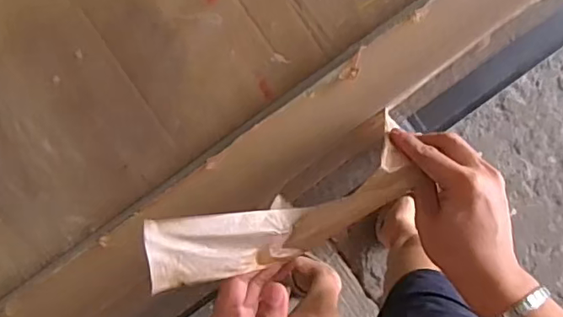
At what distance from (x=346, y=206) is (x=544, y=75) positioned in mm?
1115

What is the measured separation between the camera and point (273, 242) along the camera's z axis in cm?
42.9

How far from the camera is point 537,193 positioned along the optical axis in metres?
1.332

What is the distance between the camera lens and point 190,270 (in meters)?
0.388

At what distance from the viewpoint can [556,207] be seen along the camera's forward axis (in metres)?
1.334

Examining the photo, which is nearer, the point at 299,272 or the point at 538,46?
the point at 538,46

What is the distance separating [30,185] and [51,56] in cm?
13.1

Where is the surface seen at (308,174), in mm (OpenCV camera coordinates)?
(27, 16, 527)

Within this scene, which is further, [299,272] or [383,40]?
[299,272]

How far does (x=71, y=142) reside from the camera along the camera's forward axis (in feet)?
1.793

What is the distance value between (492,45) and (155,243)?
375 mm

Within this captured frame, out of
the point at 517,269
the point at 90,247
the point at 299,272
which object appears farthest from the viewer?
the point at 299,272

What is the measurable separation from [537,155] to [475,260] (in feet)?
3.437

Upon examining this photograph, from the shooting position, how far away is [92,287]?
0.501m

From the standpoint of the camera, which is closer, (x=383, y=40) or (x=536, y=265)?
(x=383, y=40)

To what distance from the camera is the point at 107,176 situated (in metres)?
0.552

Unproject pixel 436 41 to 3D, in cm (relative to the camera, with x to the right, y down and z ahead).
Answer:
(14.9, -11.2, 52.3)

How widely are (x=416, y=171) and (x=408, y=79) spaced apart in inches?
4.86

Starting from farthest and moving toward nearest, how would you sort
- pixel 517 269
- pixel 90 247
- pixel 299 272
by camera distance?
pixel 299 272 → pixel 90 247 → pixel 517 269

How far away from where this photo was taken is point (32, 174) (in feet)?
1.783

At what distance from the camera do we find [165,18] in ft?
1.803

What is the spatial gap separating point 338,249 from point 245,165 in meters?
0.872

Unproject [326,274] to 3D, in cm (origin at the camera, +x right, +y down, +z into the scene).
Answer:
(10.1, 26.1, 121.8)
